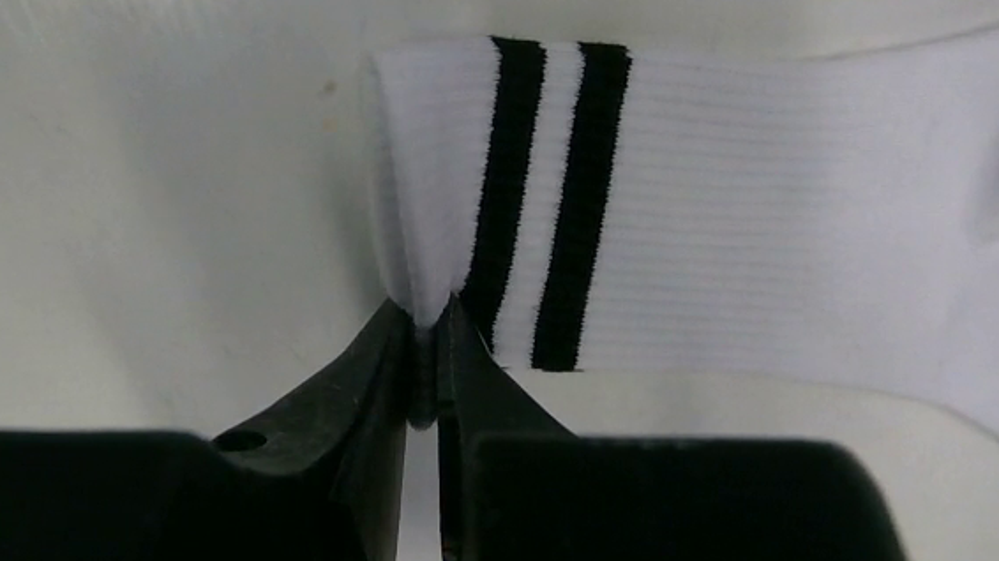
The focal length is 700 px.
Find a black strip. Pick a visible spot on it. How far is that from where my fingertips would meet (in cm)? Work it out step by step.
Where the fingertips would meet: pixel (425, 313), depth: about 14.9 cm
Black strip: pixel (583, 205), depth: about 14.7 cm
Ahead = object depth - fingertip depth = 14.7 - 14.9 = -0.2 cm
Right of the fingertips: about 3.3 cm
Down from the fingertips: about -2.3 cm
Distance = sqrt(ahead^2 + right^2 + down^2) = sqrt((-0.2)^2 + 3.3^2 + (-2.3)^2) = 4.0 cm
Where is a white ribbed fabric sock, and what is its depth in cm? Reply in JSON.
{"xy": [625, 209], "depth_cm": 14.9}
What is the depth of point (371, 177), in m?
0.142
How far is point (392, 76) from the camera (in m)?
0.133
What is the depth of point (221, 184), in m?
0.141
